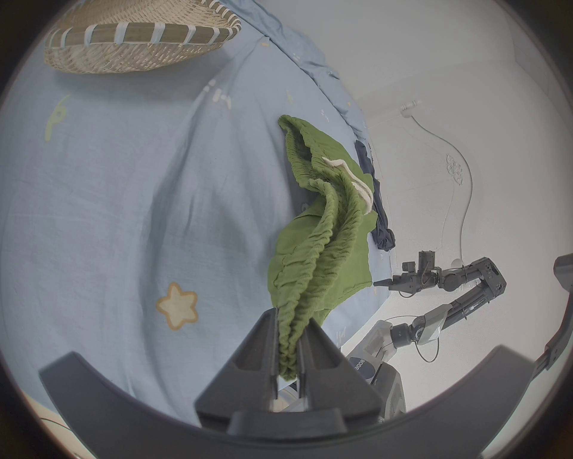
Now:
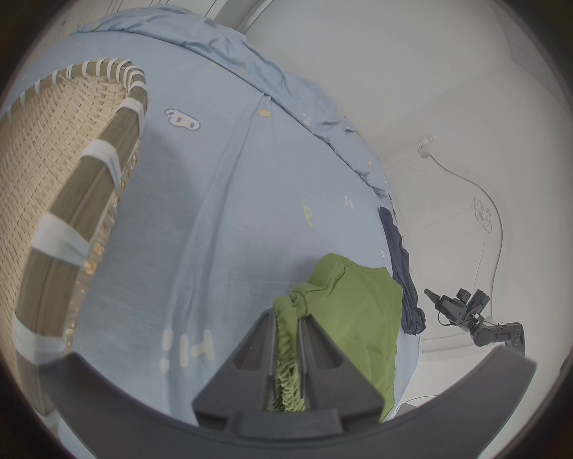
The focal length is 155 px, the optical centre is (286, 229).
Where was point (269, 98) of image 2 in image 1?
[267, 38]
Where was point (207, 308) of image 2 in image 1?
[230, 90]
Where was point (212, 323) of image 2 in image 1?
[231, 96]
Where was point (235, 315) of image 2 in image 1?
[243, 102]
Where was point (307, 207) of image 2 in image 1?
[290, 94]
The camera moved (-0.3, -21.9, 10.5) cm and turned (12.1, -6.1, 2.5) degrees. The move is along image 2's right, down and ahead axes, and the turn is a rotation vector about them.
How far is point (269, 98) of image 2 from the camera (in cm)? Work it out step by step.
In image 1: (267, 38)
Lens distortion: too large to triangulate
Depth by eye ≈ 33.3 cm
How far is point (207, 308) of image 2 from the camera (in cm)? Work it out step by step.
In image 1: (230, 90)
Lens distortion: too large to triangulate
Depth by eye ≈ 11.0 cm
